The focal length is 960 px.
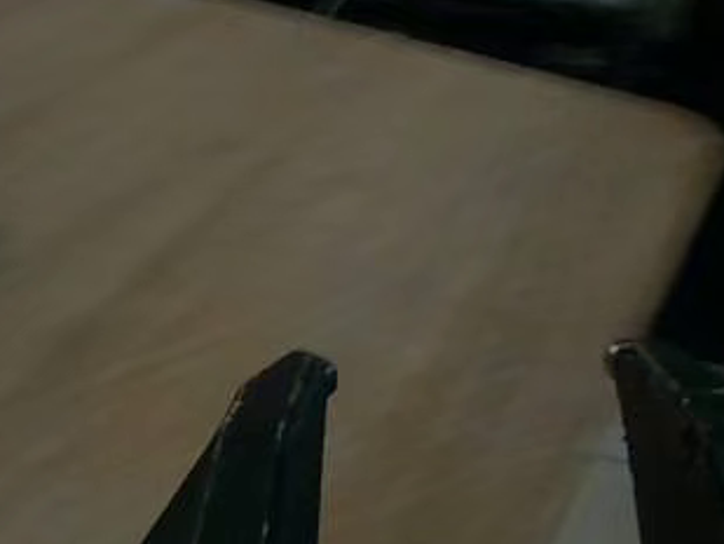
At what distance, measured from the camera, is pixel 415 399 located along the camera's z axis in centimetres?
26.7

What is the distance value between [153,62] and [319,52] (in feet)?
0.236

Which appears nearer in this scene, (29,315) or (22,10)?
(29,315)

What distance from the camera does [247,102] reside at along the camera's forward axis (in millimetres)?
384

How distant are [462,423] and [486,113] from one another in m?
0.153

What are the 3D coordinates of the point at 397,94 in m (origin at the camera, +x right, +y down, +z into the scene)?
(0.014, -0.071, 0.383)

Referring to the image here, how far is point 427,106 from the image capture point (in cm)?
37.6

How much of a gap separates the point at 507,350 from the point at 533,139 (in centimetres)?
10.9

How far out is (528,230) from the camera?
0.318 metres

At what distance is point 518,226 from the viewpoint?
32.0 centimetres

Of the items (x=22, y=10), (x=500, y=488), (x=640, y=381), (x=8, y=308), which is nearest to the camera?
(x=640, y=381)

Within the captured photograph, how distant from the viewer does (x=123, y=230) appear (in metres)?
0.323

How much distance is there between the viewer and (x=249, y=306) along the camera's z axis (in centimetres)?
29.5

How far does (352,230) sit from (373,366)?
2.39 inches

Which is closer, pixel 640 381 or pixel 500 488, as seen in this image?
pixel 640 381

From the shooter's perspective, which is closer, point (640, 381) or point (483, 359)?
point (640, 381)

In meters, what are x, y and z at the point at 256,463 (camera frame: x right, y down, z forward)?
(-0.009, 0.017, 0.085)

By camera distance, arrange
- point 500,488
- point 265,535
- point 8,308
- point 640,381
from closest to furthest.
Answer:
point 265,535, point 640,381, point 500,488, point 8,308

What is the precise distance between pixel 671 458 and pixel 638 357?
16mm

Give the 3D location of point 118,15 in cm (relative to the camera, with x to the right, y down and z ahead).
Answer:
(-11.4, -12.0, 44.5)

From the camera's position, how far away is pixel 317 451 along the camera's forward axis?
0.098m

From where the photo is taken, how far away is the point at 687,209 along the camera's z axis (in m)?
0.325

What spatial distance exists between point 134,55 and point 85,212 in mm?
113
